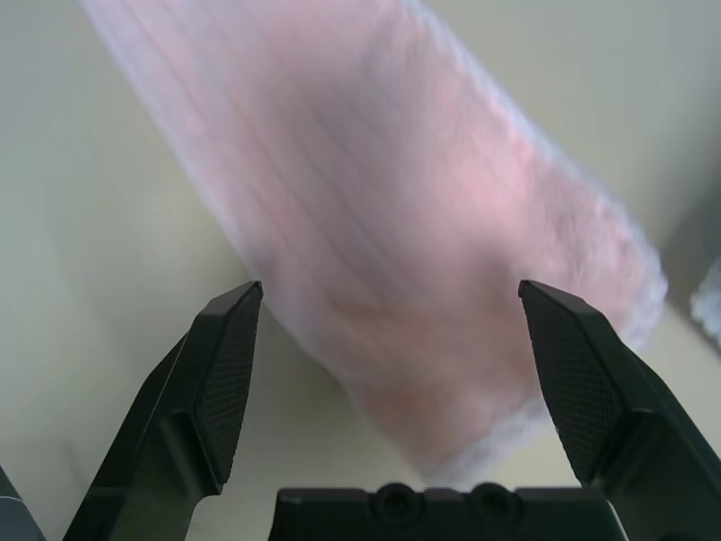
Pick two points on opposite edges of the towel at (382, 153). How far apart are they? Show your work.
Real size ≈ 12.6 cm
Endpoints: (253, 271), (480, 66)
Apparent size = √((480 − 253)² + (271 − 66)²) = 306 px
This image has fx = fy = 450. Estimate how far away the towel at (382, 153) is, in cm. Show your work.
Depth = focal length × real size / apparent size = 450 × 12.6 / 306 = 18.5 cm
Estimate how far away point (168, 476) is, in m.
0.078
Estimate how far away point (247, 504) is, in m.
0.167
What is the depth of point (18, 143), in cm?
19.9
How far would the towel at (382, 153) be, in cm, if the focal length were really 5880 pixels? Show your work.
Depth = focal length × real size / apparent size = 5880 × 12.6 / 306 = 242.1 cm
